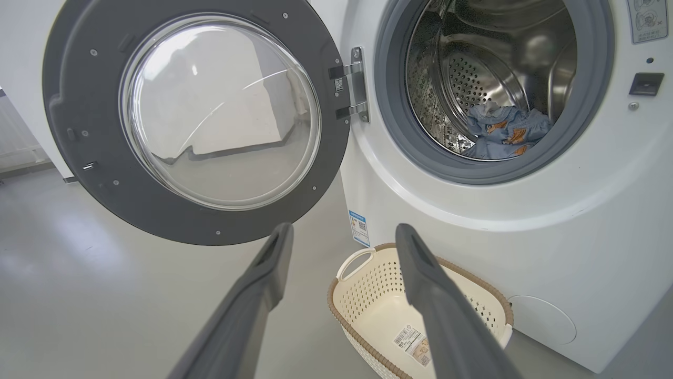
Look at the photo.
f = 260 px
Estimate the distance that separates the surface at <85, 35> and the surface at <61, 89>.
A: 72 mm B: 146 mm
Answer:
A: 72 mm
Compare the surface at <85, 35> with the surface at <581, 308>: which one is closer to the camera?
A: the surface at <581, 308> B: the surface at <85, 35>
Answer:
B: the surface at <85, 35>
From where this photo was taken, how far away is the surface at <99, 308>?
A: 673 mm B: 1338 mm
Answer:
A: 673 mm
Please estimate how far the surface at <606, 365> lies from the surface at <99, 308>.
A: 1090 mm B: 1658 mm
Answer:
A: 1090 mm
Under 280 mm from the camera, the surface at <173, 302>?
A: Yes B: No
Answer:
B: No
